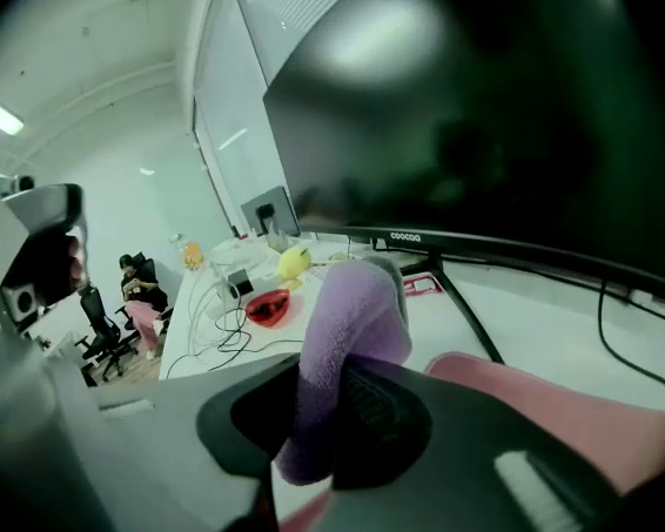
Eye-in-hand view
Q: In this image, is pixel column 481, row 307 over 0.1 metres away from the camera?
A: Yes
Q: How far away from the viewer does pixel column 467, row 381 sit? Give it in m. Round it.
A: 0.14
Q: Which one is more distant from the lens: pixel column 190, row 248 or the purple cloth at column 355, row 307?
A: pixel column 190, row 248
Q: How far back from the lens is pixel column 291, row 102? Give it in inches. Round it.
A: 11
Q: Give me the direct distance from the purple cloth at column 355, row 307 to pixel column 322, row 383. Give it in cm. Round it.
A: 4
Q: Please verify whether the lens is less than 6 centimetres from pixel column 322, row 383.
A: No
